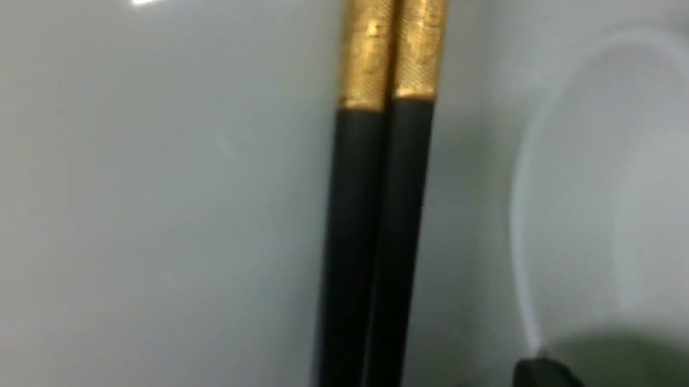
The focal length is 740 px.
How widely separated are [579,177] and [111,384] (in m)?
0.081

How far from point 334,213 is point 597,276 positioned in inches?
1.67

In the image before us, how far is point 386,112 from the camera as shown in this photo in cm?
11.1

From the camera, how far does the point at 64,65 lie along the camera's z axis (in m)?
0.112

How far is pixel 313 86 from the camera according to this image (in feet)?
0.377

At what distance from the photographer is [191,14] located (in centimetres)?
11.3

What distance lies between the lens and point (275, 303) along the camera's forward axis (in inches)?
4.65

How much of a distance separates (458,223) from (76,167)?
0.197ft

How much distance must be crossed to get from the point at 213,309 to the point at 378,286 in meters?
0.027

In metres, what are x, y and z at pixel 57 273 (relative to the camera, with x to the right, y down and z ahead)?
(-0.044, 0.012, 0.114)

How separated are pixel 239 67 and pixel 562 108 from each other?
51mm

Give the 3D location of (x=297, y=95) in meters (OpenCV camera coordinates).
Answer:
(-0.007, -0.015, 0.115)

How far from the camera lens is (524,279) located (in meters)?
0.120

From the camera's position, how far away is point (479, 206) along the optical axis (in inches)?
4.73

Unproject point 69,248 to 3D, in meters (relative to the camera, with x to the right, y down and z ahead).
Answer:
(-0.042, 0.008, 0.114)

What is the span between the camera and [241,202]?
0.116 m

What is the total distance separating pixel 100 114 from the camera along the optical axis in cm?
11.3
